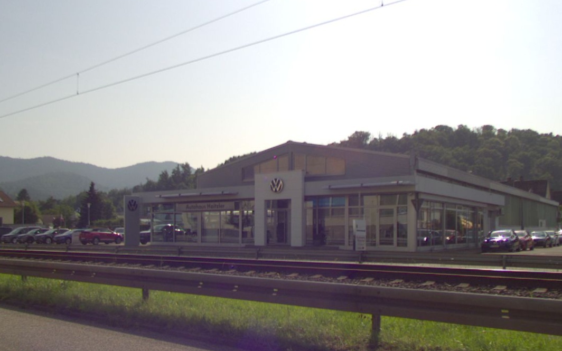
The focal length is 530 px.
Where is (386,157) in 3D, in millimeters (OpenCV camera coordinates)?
(5878, -944, 30355)

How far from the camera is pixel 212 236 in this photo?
3737cm

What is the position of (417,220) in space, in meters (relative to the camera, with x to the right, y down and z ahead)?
(7.28, 2.41, 28.85)

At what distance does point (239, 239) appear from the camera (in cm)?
3569

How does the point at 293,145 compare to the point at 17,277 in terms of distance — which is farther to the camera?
the point at 293,145

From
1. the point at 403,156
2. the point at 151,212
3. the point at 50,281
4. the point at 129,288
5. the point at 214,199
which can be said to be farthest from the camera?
the point at 151,212

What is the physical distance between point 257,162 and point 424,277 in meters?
25.5

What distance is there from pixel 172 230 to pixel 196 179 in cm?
438

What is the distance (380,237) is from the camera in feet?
99.4

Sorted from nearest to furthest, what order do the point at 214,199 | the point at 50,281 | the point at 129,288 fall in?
the point at 129,288 < the point at 50,281 < the point at 214,199

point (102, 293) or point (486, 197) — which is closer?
point (102, 293)

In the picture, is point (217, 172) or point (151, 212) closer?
point (217, 172)

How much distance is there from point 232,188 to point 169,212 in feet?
23.9

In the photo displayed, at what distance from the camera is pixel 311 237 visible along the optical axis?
3193 cm

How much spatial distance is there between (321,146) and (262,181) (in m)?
4.24

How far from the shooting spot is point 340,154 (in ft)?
105

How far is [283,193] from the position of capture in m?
32.3

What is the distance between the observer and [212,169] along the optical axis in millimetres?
37440

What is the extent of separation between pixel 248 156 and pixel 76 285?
25945 mm

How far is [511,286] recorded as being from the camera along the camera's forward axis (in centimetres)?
938

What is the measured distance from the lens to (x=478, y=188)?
1616 inches

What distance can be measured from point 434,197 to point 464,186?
7.51m

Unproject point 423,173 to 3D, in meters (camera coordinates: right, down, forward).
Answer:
(8.16, -0.07, 31.14)
